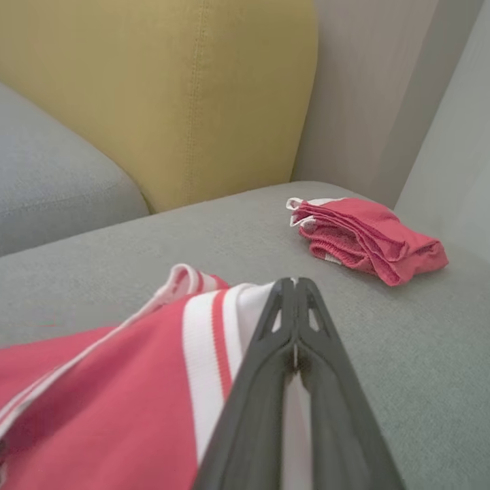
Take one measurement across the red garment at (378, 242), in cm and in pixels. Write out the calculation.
True span ≈ 20.5 cm
Edge pixels: (287, 207), (442, 267)
Span in the image = sqrt((442 - 287)^2 + (267 - 207)^2) = 166 px
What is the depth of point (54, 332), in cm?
23.0
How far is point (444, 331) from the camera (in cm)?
34.1
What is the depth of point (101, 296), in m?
0.27
